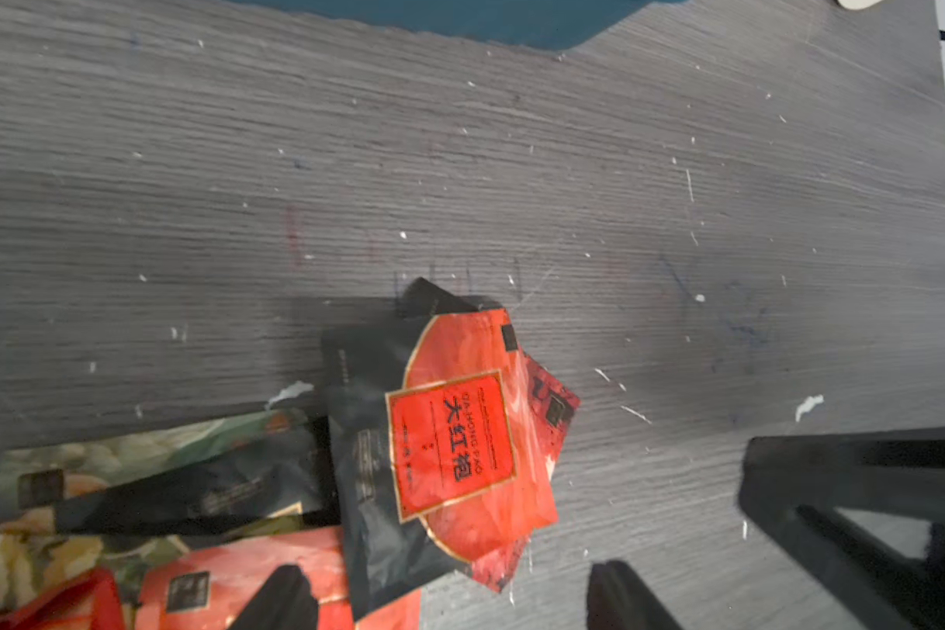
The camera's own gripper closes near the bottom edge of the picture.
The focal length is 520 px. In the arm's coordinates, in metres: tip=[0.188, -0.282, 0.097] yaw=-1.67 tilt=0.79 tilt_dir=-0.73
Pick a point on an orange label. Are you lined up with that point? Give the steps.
Orange label: at (451, 431)
Going straight down, the gripper lands at: (317, 518)
Offset right in the image ≈ 0.043 m
Offset up in the image ≈ 0.022 m
Image right, in the arm's axes = (cos(yaw), sin(yaw)) = (cos(-1.67), sin(-1.67)) = (-0.099, -0.995)
Image up, in the arm's axes = (-sin(yaw), cos(yaw)) = (0.995, -0.099)
Move = offset right × image right + offset up × image up = 0.043 × (-0.099, -0.995) + 0.022 × (0.995, -0.099) = (0.018, -0.045) m
Target = tip + move = (0.188, -0.282) + (0.018, -0.045) = (0.206, -0.327) m
Distance to move = √(0.018² + (-0.045)²) = 0.048 m
Lined up (within 0.02 m)? 0.048 ≥ 0.02, so no
